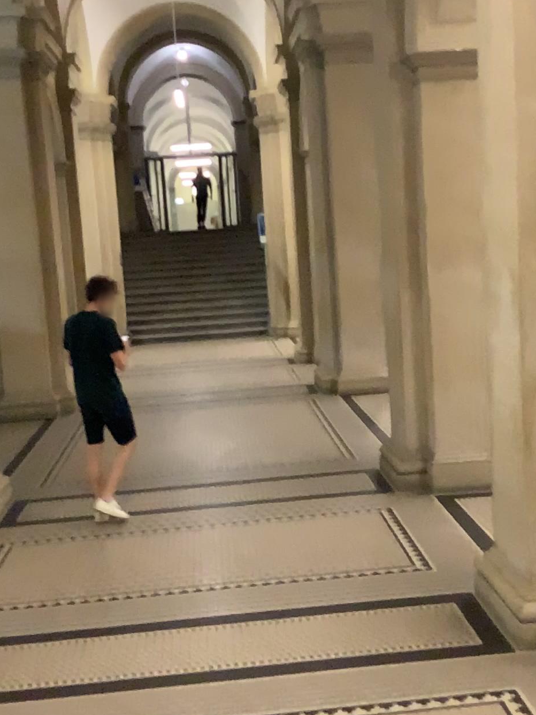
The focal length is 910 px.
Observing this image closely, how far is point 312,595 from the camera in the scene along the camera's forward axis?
4968 mm

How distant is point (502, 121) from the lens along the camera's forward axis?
427 cm

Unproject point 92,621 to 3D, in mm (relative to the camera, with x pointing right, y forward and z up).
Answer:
(-926, 4866, -1391)

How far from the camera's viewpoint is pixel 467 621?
4571mm

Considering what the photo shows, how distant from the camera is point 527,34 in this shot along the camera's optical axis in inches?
159

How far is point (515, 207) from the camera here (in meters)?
4.22

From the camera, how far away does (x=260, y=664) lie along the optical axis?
4317mm

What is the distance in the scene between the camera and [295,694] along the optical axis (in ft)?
13.2

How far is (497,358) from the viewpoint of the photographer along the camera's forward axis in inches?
178

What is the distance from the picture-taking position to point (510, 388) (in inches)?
174
